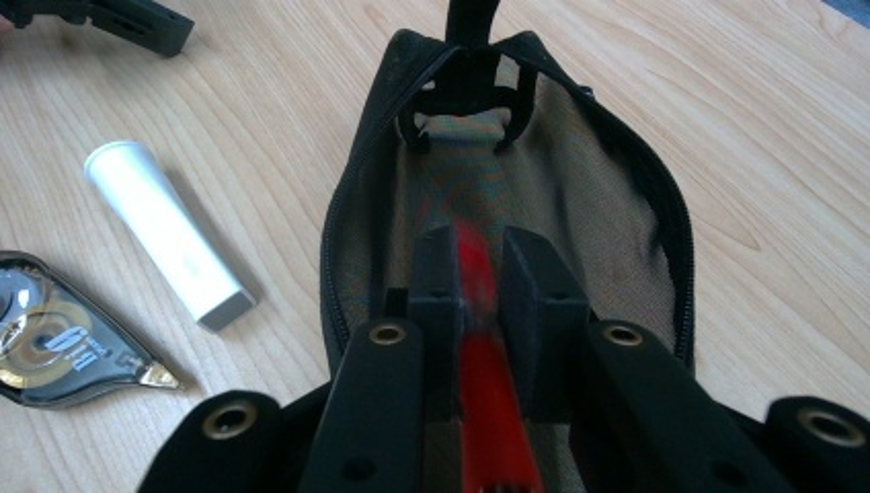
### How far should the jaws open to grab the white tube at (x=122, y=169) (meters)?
0.019 m

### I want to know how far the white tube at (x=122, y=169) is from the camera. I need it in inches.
7.0 in

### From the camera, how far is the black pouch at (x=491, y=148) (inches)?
8.5 in

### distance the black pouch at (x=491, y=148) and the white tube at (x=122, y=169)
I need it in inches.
6.3 in

